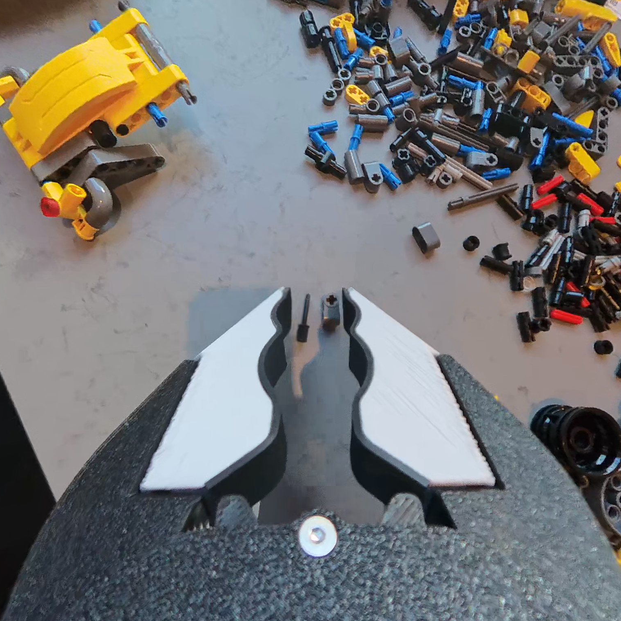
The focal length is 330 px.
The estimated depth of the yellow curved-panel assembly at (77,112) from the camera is 14.2 centimeters.
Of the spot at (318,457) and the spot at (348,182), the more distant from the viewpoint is the spot at (348,182).
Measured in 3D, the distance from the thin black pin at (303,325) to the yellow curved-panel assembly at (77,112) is 12.8 centimeters.
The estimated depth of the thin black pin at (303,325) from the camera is 15.7 centimeters.
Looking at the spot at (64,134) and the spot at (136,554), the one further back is the spot at (64,134).
